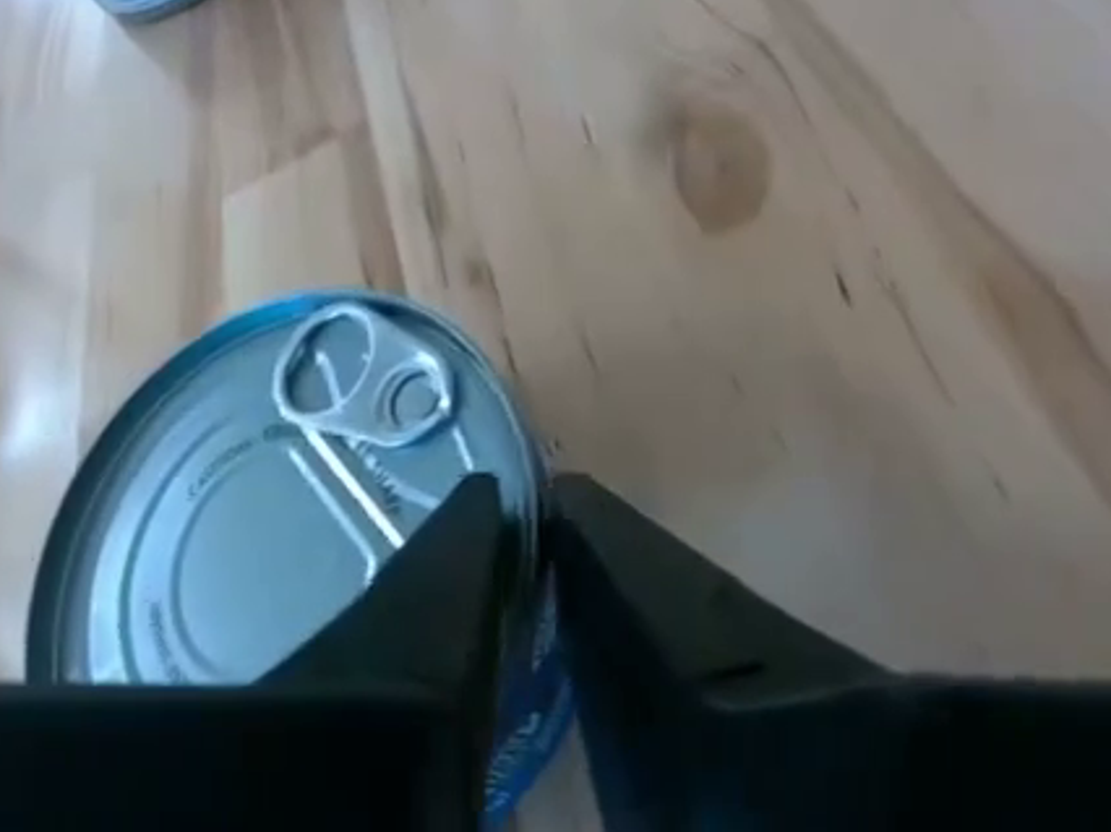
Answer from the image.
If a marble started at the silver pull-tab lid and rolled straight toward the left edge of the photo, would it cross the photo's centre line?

no

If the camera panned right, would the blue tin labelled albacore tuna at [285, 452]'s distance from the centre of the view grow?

yes

